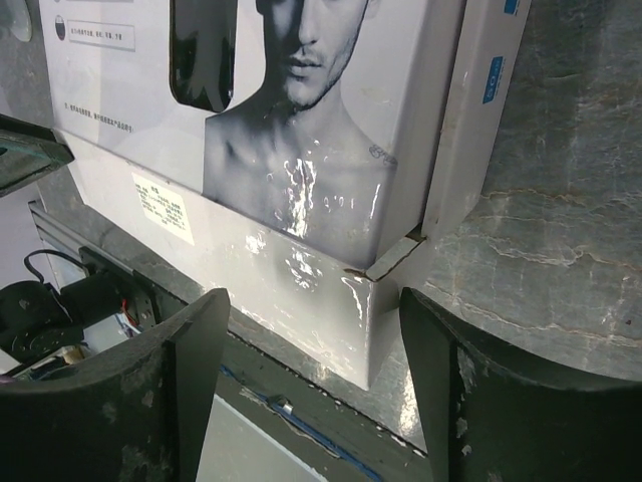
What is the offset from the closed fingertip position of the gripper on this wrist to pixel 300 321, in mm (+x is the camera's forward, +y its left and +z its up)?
(9, 6, -11)

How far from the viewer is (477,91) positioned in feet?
0.428

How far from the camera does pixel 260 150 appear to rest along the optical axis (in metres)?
0.138

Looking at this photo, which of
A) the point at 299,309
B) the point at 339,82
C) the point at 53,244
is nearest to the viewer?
the point at 339,82

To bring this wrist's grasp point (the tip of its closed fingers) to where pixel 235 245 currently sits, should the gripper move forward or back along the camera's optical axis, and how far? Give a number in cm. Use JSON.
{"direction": "forward", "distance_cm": 1.9}

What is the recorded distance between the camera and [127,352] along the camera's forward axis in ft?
0.286

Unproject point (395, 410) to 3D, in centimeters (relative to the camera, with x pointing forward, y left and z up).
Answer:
(29.1, -5.7, -12.5)

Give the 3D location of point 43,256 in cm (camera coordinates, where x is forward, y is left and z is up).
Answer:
(75.1, 53.3, -2.8)

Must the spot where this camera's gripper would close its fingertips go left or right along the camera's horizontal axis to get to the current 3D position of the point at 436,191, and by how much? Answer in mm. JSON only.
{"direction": "right", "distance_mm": 44}

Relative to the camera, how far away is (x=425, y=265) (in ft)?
0.532

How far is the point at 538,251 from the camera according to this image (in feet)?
0.611

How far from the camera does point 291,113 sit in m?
0.124

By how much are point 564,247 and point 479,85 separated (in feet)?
0.306

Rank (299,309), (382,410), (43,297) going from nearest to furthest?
(299,309) < (382,410) < (43,297)

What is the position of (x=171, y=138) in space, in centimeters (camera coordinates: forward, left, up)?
(17.5, 6.6, 4.7)

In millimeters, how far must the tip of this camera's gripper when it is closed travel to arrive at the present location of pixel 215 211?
57

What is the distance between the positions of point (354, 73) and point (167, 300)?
1.414ft

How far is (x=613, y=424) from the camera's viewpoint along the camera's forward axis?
4.7 cm

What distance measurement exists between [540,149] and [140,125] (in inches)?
7.30

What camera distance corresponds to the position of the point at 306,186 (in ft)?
0.416

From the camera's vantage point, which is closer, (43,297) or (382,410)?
(382,410)

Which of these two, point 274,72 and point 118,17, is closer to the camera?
point 274,72

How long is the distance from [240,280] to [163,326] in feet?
0.247

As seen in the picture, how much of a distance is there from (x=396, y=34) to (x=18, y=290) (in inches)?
20.79

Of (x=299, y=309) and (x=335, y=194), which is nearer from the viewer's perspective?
(x=335, y=194)

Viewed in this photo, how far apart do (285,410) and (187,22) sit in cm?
34.9

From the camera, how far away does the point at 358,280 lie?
0.122 meters
